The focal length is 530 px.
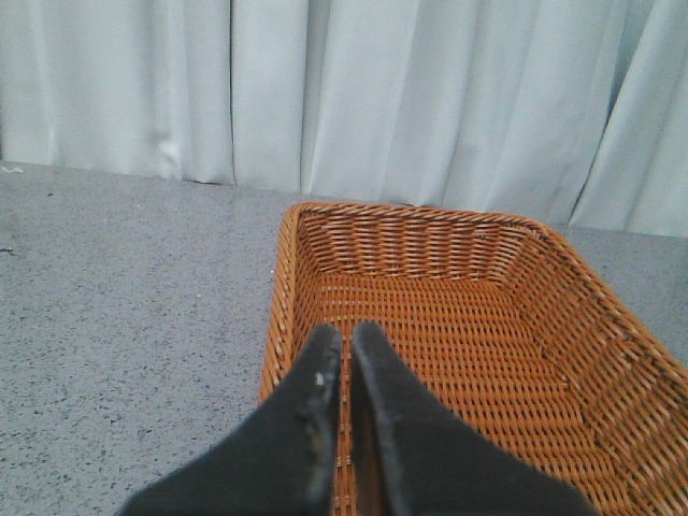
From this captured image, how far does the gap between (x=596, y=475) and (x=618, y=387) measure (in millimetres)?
58

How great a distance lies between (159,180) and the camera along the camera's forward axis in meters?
0.634

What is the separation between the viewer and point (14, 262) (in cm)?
44.3

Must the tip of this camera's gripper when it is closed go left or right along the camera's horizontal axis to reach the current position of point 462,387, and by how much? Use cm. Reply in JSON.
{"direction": "right", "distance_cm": 8.0}

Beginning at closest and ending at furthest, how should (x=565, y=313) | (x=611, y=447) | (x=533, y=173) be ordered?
(x=611, y=447) < (x=565, y=313) < (x=533, y=173)

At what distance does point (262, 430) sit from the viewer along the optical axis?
7.0 cm

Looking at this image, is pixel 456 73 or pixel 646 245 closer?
pixel 456 73

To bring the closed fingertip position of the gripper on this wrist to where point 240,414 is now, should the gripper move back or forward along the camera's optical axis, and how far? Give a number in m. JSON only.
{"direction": "forward", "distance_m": 0.211}

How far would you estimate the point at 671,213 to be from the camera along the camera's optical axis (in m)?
0.677

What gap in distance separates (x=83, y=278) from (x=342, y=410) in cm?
39.7

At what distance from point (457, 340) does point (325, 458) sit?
35.4cm

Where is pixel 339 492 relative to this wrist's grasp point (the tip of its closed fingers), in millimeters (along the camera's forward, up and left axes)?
(162, -101, 2)

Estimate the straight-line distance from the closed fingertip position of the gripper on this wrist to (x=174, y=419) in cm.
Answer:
23.8

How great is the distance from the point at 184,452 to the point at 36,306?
18.2 centimetres

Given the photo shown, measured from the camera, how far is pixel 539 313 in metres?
0.425

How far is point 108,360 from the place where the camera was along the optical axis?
35.5 cm

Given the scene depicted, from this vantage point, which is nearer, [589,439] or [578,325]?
[589,439]

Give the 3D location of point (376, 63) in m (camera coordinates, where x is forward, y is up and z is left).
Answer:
(0.578, 0.188, -0.035)

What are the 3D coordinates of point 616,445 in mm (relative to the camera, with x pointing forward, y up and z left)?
(313, -122, -159)

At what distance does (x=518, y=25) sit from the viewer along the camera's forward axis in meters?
0.577

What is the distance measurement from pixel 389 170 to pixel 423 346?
0.970ft

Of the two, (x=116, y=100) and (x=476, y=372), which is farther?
(x=116, y=100)

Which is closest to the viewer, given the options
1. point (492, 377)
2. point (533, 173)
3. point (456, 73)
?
point (492, 377)

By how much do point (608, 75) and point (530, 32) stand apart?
10.2 centimetres

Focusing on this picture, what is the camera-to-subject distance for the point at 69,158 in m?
0.628

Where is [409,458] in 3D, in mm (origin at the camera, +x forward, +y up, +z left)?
(62, -26, -7)

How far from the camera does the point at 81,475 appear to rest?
0.278 meters
